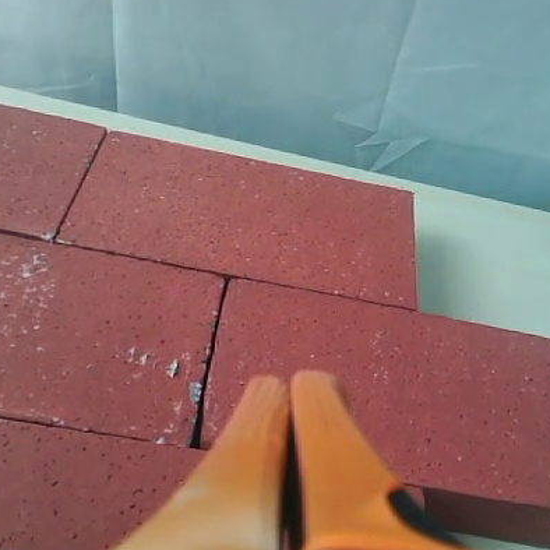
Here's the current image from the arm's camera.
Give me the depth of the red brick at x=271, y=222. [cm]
Roughly 48.2 centimeters from the viewpoint.
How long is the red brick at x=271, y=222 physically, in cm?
That's around 23.5 centimeters.
